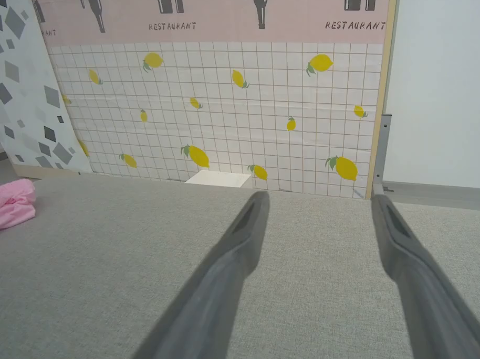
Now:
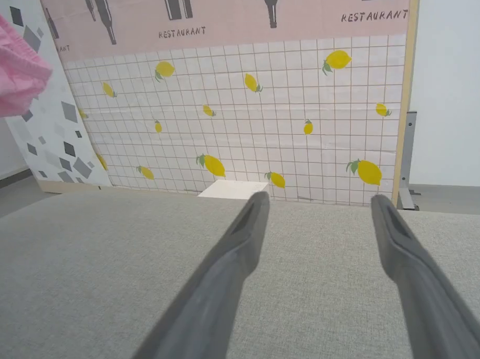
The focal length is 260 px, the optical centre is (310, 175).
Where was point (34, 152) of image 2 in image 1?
[11, 135]
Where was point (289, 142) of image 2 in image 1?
[272, 137]
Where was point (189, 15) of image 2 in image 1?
[180, 11]
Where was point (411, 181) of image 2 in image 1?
[384, 178]
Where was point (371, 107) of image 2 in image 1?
[350, 108]
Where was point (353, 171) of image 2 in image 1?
[332, 166]
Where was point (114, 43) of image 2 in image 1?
[102, 31]
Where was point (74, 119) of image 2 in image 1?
[56, 104]
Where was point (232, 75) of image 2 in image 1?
[220, 70]
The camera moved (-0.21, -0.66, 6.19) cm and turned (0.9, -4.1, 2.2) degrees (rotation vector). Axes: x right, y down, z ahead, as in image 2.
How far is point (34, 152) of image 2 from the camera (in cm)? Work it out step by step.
Same point in image 1: (11, 135)
Lens distortion: too large to triangulate
Estimated depth ≈ 121.5 cm
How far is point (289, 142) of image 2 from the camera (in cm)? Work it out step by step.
Same point in image 1: (272, 137)
Lens distortion: small
Corrected for the turn = (272, 137) rotated by (-0.9, 4.1, -2.2) degrees = (290, 143)
Disparity in x = 290 - 289 = 1 px, too small to triangulate
Estimated depth ≈ 89.2 cm
